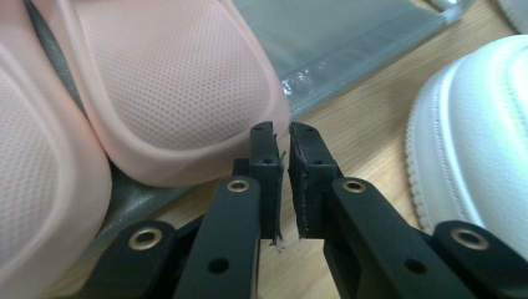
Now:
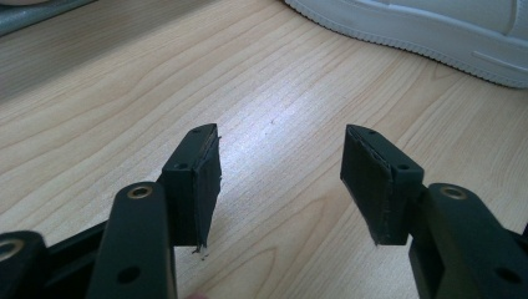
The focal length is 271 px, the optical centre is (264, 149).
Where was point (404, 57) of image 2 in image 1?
out of view
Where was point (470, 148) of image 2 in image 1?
out of view
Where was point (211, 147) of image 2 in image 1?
on the gripper
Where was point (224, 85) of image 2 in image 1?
out of view
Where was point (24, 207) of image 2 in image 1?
out of view
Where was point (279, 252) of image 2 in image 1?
out of view
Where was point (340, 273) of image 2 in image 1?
out of view
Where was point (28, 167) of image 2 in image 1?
out of view
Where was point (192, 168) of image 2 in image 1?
on the gripper
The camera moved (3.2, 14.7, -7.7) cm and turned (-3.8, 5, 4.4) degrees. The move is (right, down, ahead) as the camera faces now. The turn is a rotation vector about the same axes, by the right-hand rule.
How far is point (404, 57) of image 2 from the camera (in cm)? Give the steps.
In image 1: out of view, so can't triangulate
Depth ≈ 21.4 cm
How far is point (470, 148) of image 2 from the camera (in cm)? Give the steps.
In image 1: out of view, so can't triangulate
Depth ≈ 18.5 cm
